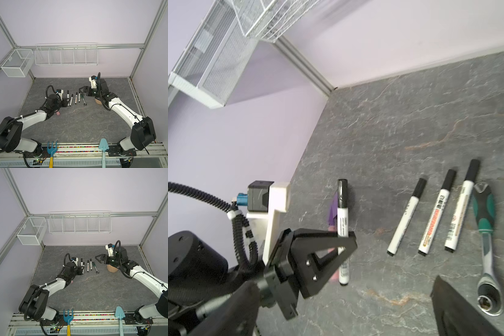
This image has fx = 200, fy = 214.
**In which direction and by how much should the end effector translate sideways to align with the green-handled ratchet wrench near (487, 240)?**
Maybe 187 millimeters to the right.

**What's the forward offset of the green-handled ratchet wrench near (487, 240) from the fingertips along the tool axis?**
Approximately 144 millimeters.

